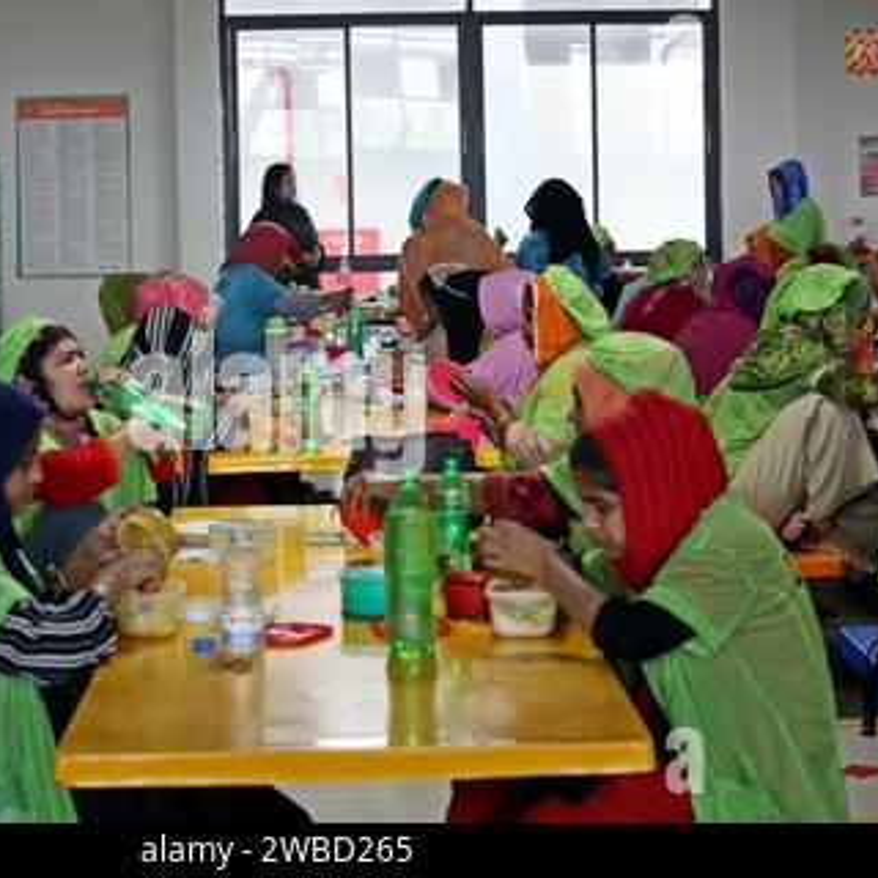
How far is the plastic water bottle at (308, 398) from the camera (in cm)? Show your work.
Edges: (308, 355), (310, 452)
True size ≈ 32.3 cm
Size in pixels = √((310 - 308)² + (452 - 355)²) = 97 px
Focal length ≈ 2080 px
Depth = focal length · true size / size in pixels = 2080 · 32.3 / 97 = 692.6 cm
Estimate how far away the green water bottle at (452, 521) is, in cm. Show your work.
Edges: (449, 458), (456, 570)
True size ≈ 24.5 cm
Size in pixels = √((456 - 449)² + (570 - 458)²) = 112 px
Depth = focal length · true size / size in pixels = 2080 · 24.5 / 112 = 455.0 cm
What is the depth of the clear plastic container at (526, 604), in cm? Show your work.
Edges: (488, 607), (558, 607)
True size ≈ 13.4 cm
Size in pixels = 558 - 488 = 70 px
Depth = focal length · true size / size in pixels = 2080 · 13.4 / 70 = 398.2 cm
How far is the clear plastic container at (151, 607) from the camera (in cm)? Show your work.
Edges: (118, 608), (183, 608)
True size ≈ 13.0 cm
Size in pixels = 183 - 118 = 65 px
Depth = focal length · true size / size in pixels = 2080 · 13.0 / 65 = 416.0 cm
